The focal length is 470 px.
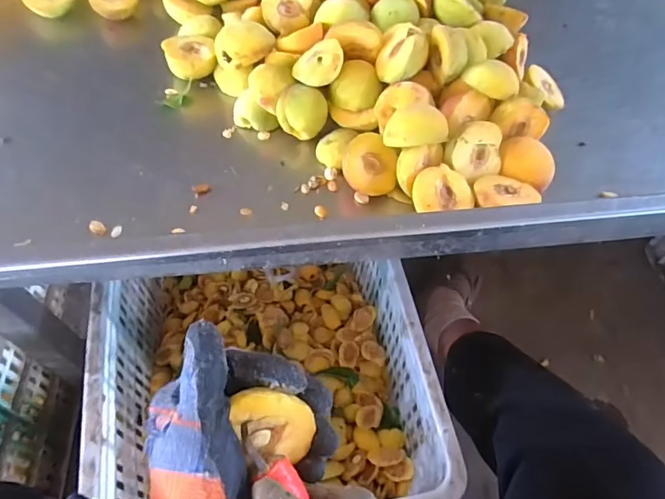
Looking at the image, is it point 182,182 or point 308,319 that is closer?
point 182,182

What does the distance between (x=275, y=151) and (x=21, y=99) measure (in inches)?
11.79

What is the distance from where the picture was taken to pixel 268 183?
0.492 meters

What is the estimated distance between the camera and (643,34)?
0.658 m

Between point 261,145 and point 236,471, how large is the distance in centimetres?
36.5

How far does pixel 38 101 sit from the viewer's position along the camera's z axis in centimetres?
54.1

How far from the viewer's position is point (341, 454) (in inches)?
23.72

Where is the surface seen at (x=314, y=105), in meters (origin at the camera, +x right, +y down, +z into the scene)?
(-0.019, -0.152, 0.497)

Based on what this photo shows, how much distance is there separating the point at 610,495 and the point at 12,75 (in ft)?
2.494

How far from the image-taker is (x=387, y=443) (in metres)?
0.604

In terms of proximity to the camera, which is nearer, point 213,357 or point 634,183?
point 213,357

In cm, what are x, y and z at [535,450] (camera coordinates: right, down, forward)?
(19.0, 18.9, 44.3)

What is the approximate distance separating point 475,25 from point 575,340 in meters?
0.562

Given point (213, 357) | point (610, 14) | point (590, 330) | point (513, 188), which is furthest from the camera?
point (590, 330)

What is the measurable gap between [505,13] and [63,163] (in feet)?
1.857

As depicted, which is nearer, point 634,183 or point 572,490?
point 572,490

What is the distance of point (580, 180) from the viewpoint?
511 mm

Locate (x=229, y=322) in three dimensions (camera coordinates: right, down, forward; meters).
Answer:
(-0.159, 0.112, 0.725)

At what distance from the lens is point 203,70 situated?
0.546 meters

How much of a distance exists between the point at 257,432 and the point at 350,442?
0.379 meters

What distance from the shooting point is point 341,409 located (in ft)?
2.061

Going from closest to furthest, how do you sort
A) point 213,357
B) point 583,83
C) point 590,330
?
point 213,357 → point 583,83 → point 590,330

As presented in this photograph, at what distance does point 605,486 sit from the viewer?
0.395m
